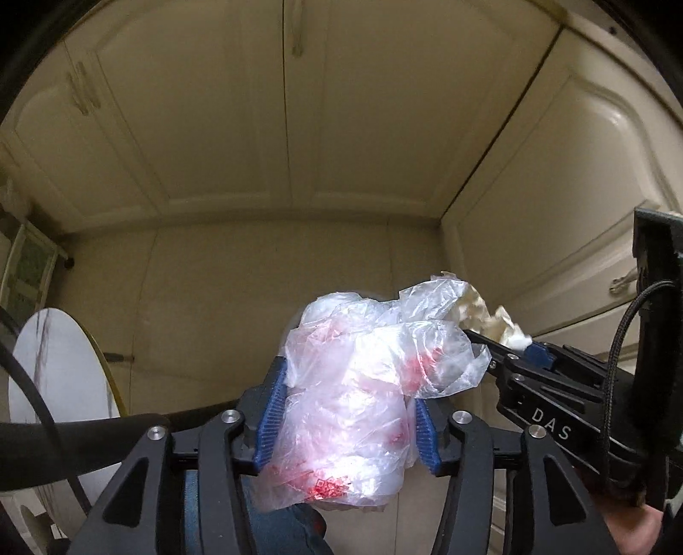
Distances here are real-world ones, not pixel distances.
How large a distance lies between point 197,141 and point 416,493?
1087mm

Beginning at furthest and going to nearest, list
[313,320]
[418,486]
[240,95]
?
[418,486], [240,95], [313,320]

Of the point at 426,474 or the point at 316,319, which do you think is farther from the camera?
the point at 426,474

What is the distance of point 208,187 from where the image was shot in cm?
62.5

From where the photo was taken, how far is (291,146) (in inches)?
20.47

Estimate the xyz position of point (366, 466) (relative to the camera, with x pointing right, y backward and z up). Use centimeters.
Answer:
(0.9, -8.0, -5.6)

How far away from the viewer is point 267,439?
7.4 centimetres

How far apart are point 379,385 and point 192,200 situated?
2.567 ft

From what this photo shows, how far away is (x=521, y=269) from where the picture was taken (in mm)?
569

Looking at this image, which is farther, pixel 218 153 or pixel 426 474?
pixel 426 474

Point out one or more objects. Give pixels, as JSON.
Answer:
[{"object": "paper", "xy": [489, 319]}, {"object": "round white table", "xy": [56, 384]}]

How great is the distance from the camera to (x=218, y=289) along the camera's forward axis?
76.1 centimetres

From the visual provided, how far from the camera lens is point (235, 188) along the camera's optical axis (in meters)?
0.65

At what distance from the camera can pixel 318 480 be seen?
76 mm

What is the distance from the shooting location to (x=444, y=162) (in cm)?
56.2

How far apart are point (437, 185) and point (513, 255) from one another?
0.891 ft

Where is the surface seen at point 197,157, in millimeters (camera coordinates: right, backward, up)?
(-332, -512, 332)

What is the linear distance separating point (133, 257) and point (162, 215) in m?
0.21
